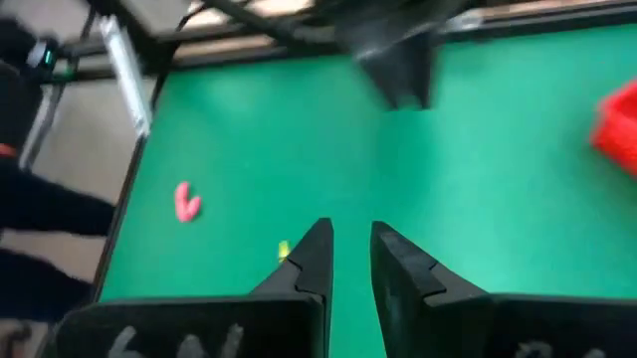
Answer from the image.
**Give the 3D distance separating the spot at 299,76 and the spot at 343,219. Answer in a sentence.**
The distance from the spot at 299,76 to the spot at 343,219 is 8.4 inches.

**what is distance between the spot at 556,108 and the spot at 275,36
Answer in a sentence.**
The segment joining the spot at 556,108 and the spot at 275,36 has a length of 14.3 inches.

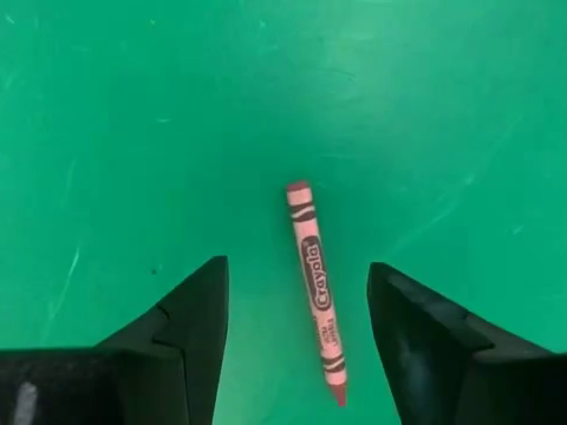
**Give the 3D distance separating the spot at 513,177 and the spot at 128,274. Answer in a sentence.**
The distance from the spot at 513,177 to the spot at 128,274 is 5.9 inches.

**what is distance between the spot at 277,168 and the spot at 444,305
Answer in a sentence.**
The segment joining the spot at 277,168 and the spot at 444,305 has a length of 3.1 inches.

